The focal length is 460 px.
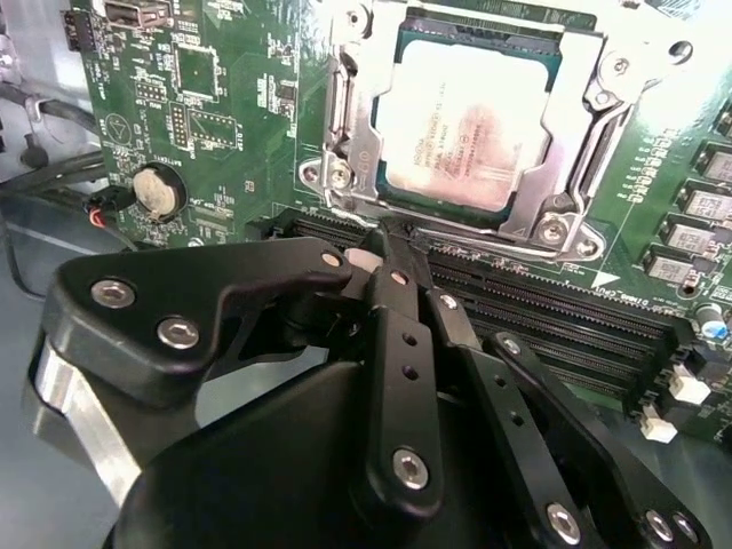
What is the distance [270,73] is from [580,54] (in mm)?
91

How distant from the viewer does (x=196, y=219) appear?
0.190 m

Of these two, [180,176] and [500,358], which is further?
[180,176]

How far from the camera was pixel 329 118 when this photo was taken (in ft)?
0.463

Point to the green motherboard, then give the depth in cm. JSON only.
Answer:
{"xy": [230, 69], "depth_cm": 15.0}

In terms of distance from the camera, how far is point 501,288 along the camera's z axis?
0.515ft

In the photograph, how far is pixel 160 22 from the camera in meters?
0.147

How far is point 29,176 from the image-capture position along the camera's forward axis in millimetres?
217

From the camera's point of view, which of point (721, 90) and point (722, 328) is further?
point (722, 328)

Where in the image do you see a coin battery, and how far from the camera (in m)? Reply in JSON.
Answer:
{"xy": [156, 189], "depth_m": 0.180}

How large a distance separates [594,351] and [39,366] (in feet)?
0.512

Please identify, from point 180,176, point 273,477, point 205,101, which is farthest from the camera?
point 180,176

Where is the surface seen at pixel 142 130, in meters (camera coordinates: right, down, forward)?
(-0.086, -0.055, 0.175)

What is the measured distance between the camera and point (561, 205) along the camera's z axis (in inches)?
5.19

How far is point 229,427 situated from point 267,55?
0.121 m

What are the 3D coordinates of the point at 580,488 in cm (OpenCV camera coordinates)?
(4.4, 4.4, 9.2)

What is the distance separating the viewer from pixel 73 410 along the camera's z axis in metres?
0.069

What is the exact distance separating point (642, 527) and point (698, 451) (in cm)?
11.3

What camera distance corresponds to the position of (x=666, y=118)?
11.6cm

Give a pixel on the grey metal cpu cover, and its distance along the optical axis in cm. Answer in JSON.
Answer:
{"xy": [364, 130], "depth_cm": 13.8}
